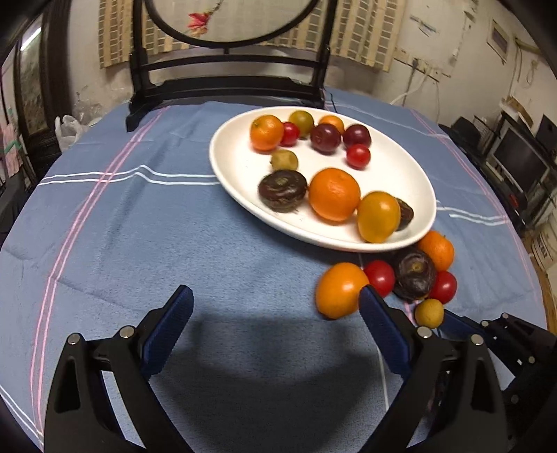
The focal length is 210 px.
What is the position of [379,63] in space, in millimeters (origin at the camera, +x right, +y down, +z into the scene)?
(464, -739, 654)

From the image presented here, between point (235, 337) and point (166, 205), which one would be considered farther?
point (166, 205)

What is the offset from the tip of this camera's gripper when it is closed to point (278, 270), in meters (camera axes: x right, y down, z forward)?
(0.002, -0.004, 0.026)

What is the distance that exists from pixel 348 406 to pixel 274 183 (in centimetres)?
17.9

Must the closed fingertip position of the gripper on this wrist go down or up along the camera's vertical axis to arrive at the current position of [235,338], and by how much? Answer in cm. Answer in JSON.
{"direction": "down", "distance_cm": 3.5}

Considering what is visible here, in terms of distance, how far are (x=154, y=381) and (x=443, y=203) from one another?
0.383 metres

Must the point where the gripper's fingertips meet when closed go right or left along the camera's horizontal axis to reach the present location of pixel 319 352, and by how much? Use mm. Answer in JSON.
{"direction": "right", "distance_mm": 29}

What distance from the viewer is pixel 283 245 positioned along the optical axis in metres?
0.171

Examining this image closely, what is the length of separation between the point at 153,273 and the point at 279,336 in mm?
102

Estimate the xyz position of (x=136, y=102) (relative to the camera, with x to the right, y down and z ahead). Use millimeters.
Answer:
(-256, -233, 282)

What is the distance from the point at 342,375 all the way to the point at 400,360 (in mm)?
69

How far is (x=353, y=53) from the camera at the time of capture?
61.8 cm

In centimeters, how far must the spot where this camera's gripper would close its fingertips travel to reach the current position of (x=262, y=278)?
2.2

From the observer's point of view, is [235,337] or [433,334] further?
[235,337]

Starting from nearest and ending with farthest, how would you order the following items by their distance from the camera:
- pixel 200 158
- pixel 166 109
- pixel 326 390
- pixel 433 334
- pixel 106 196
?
pixel 433 334
pixel 326 390
pixel 106 196
pixel 200 158
pixel 166 109

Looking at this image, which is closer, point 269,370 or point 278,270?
point 269,370

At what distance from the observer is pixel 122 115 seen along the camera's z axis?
0.316m

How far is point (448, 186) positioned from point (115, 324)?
47.3 cm

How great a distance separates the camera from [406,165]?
241 millimetres

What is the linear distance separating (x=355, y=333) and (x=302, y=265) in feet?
0.217

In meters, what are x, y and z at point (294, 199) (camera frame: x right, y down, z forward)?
(0.015, -0.024, 0.172)

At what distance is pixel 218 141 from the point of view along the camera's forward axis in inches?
8.05

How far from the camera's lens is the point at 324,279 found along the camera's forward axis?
0.133 meters

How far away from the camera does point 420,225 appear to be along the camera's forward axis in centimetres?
16.6

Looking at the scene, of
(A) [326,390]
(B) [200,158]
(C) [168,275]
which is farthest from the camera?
(B) [200,158]

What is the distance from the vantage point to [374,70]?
2.553 ft

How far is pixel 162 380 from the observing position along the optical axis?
3.76 inches
